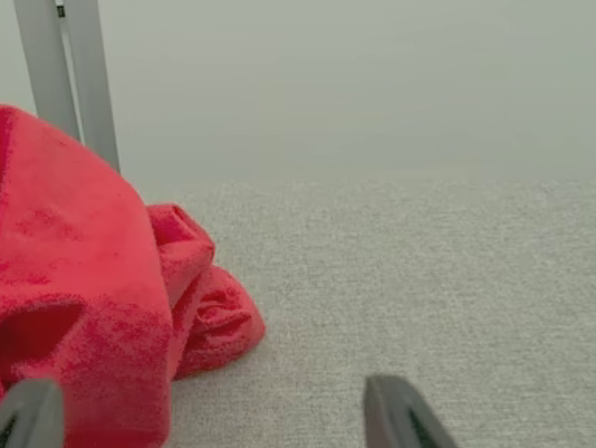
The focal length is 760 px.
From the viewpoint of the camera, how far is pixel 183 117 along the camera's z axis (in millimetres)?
772

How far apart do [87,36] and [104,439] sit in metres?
0.589

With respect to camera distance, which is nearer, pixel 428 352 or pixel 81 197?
pixel 81 197

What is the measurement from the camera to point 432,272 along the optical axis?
35.9 cm

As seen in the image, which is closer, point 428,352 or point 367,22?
point 428,352

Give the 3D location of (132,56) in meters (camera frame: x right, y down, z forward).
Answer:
(-0.158, -0.159, 0.745)

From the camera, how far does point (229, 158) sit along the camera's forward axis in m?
0.794

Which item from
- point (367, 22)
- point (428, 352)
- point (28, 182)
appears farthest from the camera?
point (367, 22)

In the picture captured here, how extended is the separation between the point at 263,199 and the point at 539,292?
16.4 cm

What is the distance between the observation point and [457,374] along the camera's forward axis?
0.291m

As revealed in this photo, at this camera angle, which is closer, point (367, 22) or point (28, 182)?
point (28, 182)

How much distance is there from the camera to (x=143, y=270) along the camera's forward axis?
0.692 ft

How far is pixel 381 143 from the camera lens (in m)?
0.800

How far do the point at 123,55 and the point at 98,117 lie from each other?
66 mm

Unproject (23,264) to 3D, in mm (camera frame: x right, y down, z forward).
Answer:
(-75, 11, 205)

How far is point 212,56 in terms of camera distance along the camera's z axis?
75.1cm

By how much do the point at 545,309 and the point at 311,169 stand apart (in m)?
0.489

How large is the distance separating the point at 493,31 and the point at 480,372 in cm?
53.6

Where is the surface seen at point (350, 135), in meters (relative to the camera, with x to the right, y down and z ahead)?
(0.051, -0.085, 0.794)

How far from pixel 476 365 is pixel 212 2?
523 millimetres

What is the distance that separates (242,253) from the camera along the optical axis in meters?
0.376

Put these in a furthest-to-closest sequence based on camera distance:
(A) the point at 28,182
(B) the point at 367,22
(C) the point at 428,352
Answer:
(B) the point at 367,22
(C) the point at 428,352
(A) the point at 28,182

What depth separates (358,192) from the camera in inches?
17.73
